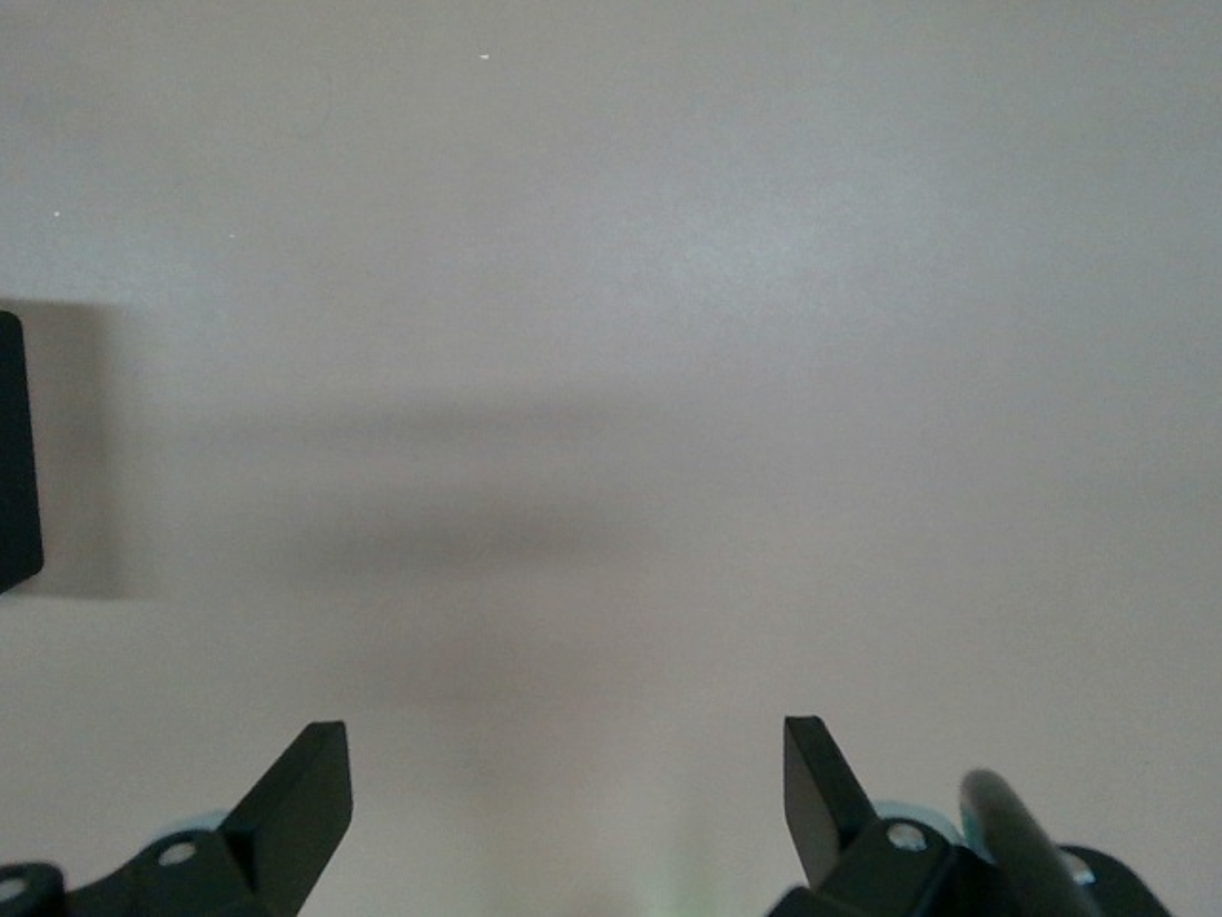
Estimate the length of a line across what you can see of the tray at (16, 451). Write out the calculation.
Real size ~ 21.1 cm
Opposite edges: (21, 323), (21, 581)
Size in pixels = 581 - 323 = 258 px
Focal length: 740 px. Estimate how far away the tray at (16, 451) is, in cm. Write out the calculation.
Distance = focal length * real size / size in pixels = 740 * 21.1 / 258 = 60.5 cm
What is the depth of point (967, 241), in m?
0.566
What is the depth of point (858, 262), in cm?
57.1
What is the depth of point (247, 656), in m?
0.650
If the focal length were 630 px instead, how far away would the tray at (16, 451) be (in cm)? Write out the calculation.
Distance = focal length * real size / size in pixels = 630 * 21.1 / 258 = 51.5 cm
